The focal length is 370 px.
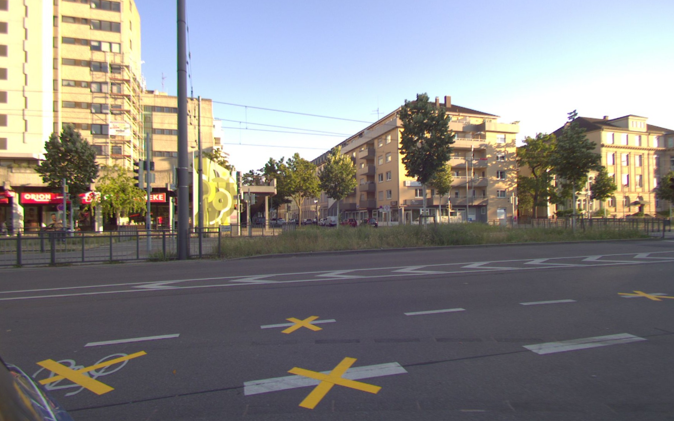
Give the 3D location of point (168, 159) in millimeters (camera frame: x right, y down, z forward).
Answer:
(-27200, -8068, 59253)

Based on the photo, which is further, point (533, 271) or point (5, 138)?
point (5, 138)

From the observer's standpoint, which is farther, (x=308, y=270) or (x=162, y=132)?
(x=162, y=132)

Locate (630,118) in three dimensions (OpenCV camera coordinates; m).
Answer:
(53.91, -16.51, 68.51)

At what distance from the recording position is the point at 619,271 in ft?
28.4

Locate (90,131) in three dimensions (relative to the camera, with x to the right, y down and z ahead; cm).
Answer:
(-3310, -1034, 4946)

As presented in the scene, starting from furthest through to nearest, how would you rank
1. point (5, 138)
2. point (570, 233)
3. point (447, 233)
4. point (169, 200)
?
point (5, 138), point (169, 200), point (570, 233), point (447, 233)

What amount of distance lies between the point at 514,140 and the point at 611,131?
23626 mm

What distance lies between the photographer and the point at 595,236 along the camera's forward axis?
1724 cm

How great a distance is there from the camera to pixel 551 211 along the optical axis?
2427 inches

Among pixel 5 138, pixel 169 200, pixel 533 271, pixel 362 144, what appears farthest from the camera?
pixel 362 144

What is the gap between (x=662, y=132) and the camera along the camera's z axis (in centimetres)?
7031

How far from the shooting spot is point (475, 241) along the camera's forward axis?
1487cm

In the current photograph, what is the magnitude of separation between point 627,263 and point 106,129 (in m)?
58.8

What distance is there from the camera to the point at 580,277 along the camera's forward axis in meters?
7.80

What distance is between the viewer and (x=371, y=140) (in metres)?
61.8

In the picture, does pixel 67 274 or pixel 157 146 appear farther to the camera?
pixel 157 146

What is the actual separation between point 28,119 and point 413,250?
53005 mm

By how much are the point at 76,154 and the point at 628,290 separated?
1010 inches

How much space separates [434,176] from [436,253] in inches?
181

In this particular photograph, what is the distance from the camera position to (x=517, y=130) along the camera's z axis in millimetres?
57422

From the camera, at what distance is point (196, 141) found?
2390 inches

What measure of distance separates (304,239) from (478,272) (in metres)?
6.78
